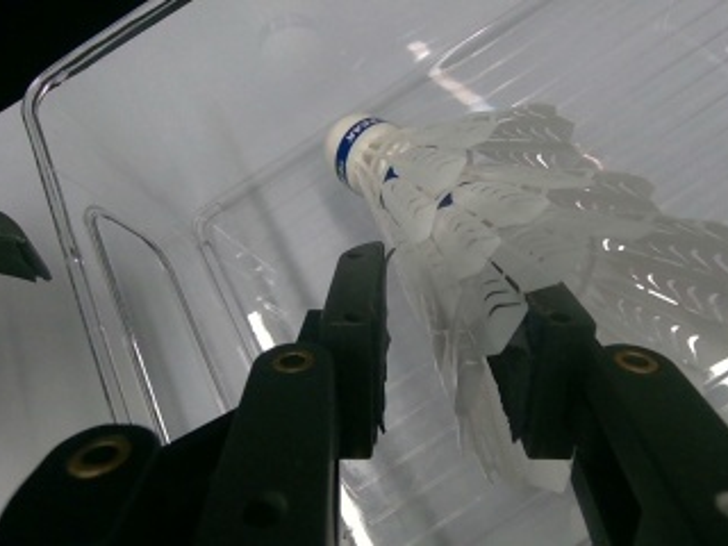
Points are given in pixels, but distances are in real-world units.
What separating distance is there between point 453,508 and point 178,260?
0.14 m

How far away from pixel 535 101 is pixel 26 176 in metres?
0.24

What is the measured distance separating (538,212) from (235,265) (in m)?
0.12

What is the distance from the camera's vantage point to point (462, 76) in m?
0.19

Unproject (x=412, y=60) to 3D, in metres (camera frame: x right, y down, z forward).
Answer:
(0.021, -0.089, 0.205)

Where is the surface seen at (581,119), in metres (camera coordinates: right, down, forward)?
(0.078, -0.055, 0.172)

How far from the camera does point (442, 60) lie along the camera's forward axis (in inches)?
7.88

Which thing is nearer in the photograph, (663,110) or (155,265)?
(663,110)

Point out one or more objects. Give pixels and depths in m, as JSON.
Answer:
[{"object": "shuttlecock", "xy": [508, 217], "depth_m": 0.108}]

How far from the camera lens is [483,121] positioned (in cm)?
14.5

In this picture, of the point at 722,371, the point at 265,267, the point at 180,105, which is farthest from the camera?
the point at 180,105

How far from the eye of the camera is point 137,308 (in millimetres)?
201

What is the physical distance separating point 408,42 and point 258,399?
7.38 inches

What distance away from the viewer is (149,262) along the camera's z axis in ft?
0.68

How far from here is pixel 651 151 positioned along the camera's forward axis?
0.528ft

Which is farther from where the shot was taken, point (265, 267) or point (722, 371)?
point (265, 267)

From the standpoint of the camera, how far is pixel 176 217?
0.690ft

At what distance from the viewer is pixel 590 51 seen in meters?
0.18
